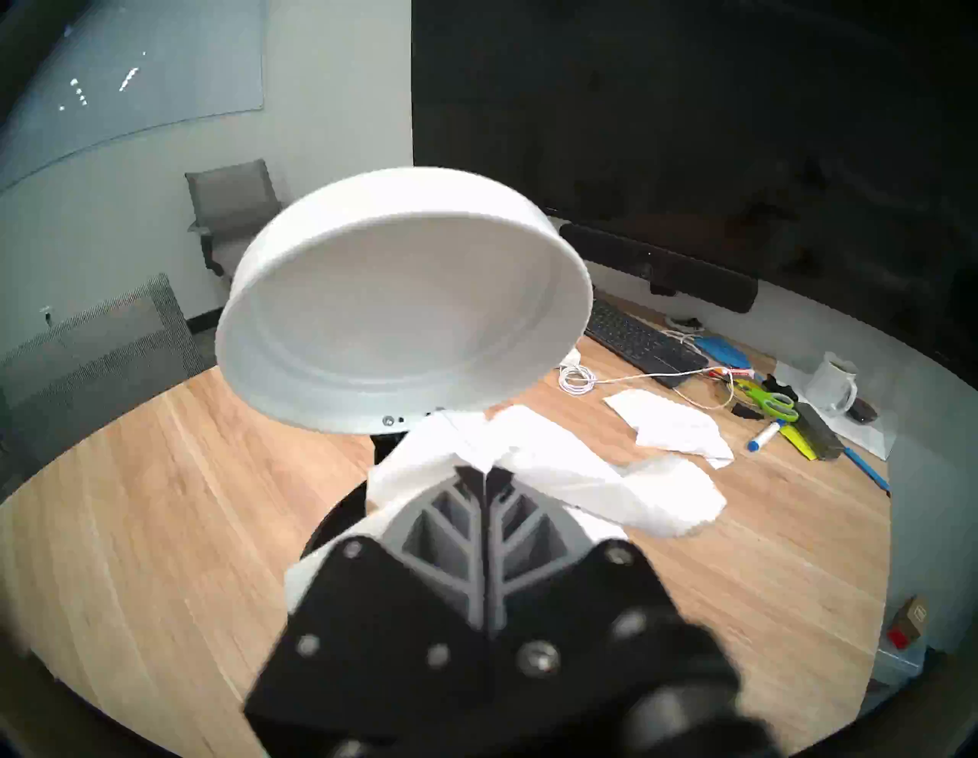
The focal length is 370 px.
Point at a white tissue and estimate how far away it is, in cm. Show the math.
Location: (663, 425)
Edges: (608, 404), (732, 452)
Apparent span = √((732 − 608)² + (452 − 404)²) = 133 px
Real span ≈ 21.1 cm
Distance = focal length × real span ÷ apparent span = 370 × 21.1 ÷ 133 = 58.7 cm
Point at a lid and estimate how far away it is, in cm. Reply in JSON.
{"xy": [402, 293], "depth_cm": 19.4}
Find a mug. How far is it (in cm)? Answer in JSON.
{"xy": [830, 391], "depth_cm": 64.8}
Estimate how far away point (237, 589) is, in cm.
36.5
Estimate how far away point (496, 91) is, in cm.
84.6
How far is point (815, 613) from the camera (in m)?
0.36
